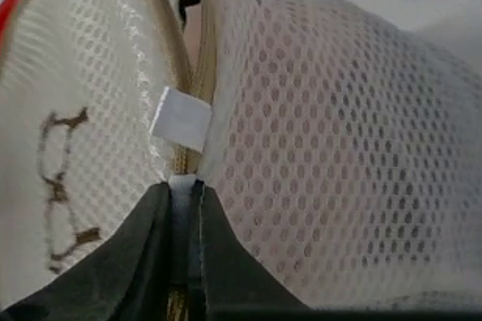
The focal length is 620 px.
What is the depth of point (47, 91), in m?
0.21
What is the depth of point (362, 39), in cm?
18.4
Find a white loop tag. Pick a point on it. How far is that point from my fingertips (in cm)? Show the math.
Where the fingertips would meet: at (182, 202), depth ≈ 14.9 cm
White loop tag: at (183, 117), depth ≈ 14.2 cm
Ahead = object depth - fingertip depth = 14.2 - 14.9 = -0.7 cm
Right of the fingertips ≈ 0.0 cm
Down from the fingertips ≈ -2.0 cm
Straight-line distance = sqrt(ahead^2 + right^2 + down^2) = sqrt((-0.7)^2 + 0.0^2 + (-2.0)^2) = 2.1 cm
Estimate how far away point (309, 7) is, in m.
0.18
